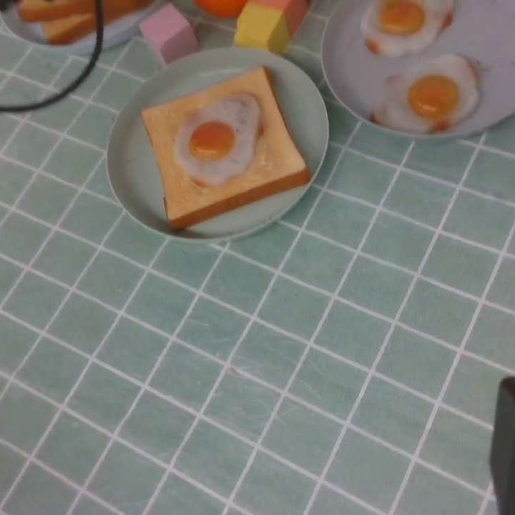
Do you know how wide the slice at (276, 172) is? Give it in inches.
4.3 in.

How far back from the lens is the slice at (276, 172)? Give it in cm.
50.8 cm.

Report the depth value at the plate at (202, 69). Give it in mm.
578 mm.

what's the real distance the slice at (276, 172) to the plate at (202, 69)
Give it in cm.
14.1 cm.

